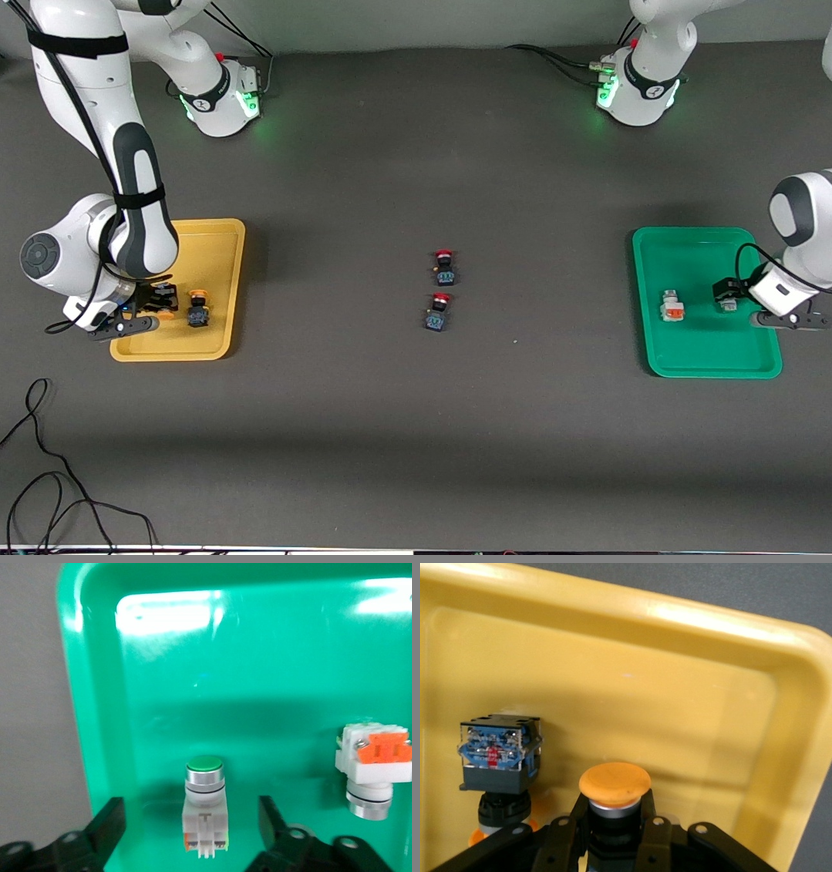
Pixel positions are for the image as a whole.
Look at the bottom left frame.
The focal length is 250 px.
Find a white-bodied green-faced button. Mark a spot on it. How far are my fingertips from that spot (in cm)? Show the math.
Where the fingertips would meet: pixel (192, 814), depth ≈ 16.4 cm
White-bodied green-faced button: pixel (205, 811), depth ≈ 16.4 cm
Forward = object depth - fingertip depth = 16.4 - 16.4 = 0.0 cm
Right of the fingertips ≈ 0.8 cm
Down from the fingertips ≈ -0.2 cm
Straight-line distance = sqrt(forward^2 + right^2 + down^2) = sqrt(0.0^2 + 0.8^2 + (-0.2)^2) = 0.8 cm
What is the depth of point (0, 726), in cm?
18.7
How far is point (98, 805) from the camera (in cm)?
16.9
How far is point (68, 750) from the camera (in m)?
0.190
